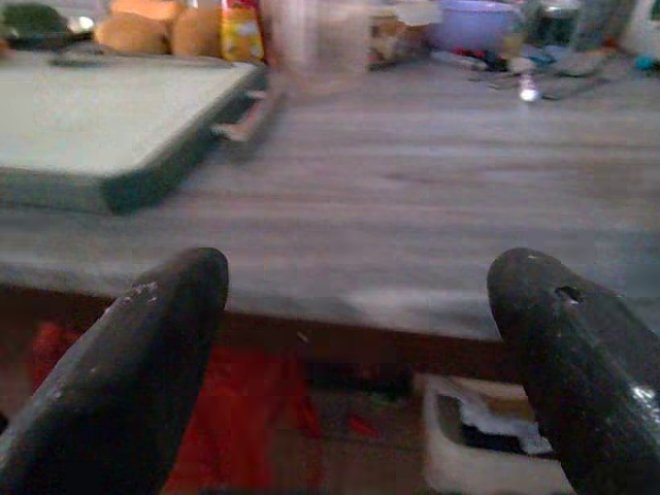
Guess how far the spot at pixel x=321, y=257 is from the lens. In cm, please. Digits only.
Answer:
21.3
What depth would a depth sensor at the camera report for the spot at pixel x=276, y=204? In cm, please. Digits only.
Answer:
25.3
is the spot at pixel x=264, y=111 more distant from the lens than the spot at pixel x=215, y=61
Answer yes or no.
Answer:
No.
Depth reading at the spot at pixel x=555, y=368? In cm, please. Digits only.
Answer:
7.2
